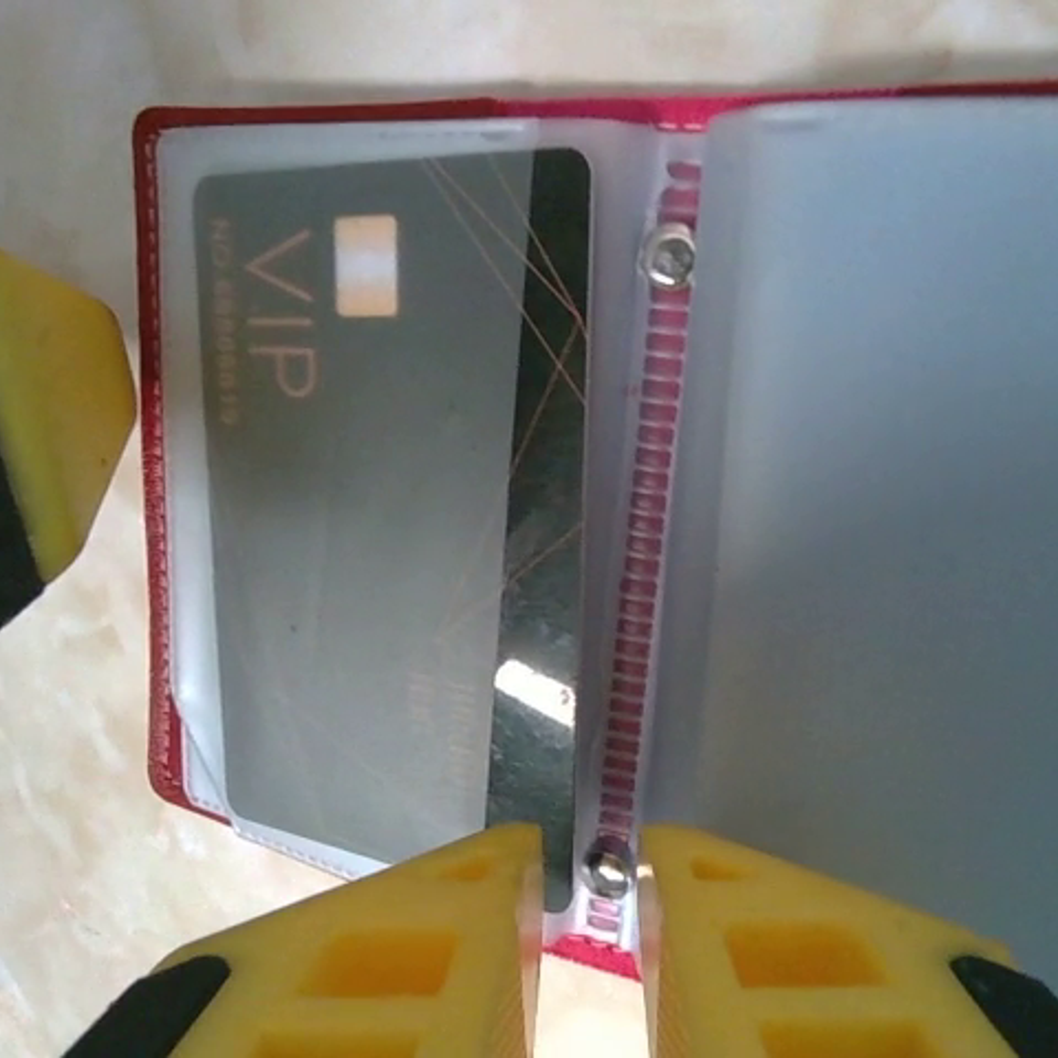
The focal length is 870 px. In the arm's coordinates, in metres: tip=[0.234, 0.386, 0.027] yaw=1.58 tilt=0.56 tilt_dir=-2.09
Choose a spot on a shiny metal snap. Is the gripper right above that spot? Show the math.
Shiny metal snap: at (666, 258)
Where the gripper would land: (634, 821)
Gap right in the image: about 0.003 m
Gap up in the image: about 0.064 m
Image right, in the arm's axes = (cos(yaw), sin(yaw)) = (cos(1.58), sin(1.58)) = (-0.009, 1.000)
Image up, in the arm's axes = (-sin(yaw), cos(yaw)) = (-1.000, -0.009)
Move = gap right * image right + gap up * image up = 0.003 * (-0.009, 1.000) + 0.064 * (-1.000, -0.009) = (-0.064, 0.002) m
Goal = tip + move = (0.234, 0.386) + (-0.064, 0.002) = (0.170, 0.388) m
Length of the move = sqrt((-0.064)^2 + 0.002^2) = 0.064 m
Lined up (within 0.02 m)? 0.064 >= 0.02, so no
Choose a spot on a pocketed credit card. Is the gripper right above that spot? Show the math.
Pocketed credit card: at (393, 307)
Where the gripper would land: (634, 821)
Gap right in the image: about -0.027 m
Gap up in the image: about 0.060 m
Image right, in the arm's axes = (cos(yaw), sin(yaw)) = (cos(1.58), sin(1.58)) = (-0.009, 1.000)
Image up, in the arm's axes = (-sin(yaw), cos(yaw)) = (-1.000, -0.009)
Move = gap right * image right + gap up * image up = -0.027 * (-0.009, 1.000) + 0.060 * (-1.000, -0.009) = (-0.060, -0.028) m
Goal = tip + move = (0.234, 0.386) + (-0.060, -0.028) = (0.174, 0.358) m
Length of the move = sqrt((-0.060)^2 + (-0.028)^2) = 0.066 m
Lined up (within 0.02 m)? 0.066 >= 0.02, so no
